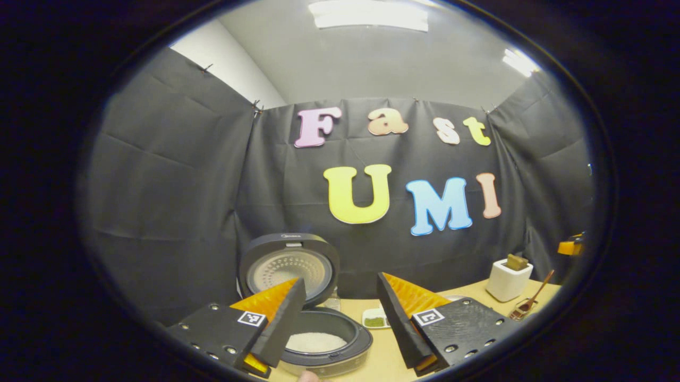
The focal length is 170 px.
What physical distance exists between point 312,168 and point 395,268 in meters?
0.814

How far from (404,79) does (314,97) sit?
1572mm

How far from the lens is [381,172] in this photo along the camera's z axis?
0.935 metres

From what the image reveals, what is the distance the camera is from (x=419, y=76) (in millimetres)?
1678

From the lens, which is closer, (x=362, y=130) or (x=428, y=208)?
(x=428, y=208)

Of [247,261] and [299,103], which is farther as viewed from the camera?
[299,103]

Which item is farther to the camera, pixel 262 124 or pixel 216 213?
pixel 262 124

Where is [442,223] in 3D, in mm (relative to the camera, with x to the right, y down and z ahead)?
(577, 188, 824)

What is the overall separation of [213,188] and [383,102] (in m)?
1.374

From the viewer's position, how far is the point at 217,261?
2.095 feet

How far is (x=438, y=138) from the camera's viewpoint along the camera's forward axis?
96.4cm

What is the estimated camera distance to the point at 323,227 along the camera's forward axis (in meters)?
0.890

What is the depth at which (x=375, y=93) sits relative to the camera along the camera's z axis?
2254mm

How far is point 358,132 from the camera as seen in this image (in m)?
1.060

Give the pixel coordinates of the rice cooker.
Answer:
[324,345]

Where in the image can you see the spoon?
[534,297]

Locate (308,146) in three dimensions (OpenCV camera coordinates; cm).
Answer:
(-20.4, -36.0, 106.4)

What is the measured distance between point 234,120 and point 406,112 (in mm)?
1289

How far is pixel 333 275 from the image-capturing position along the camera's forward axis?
425 millimetres
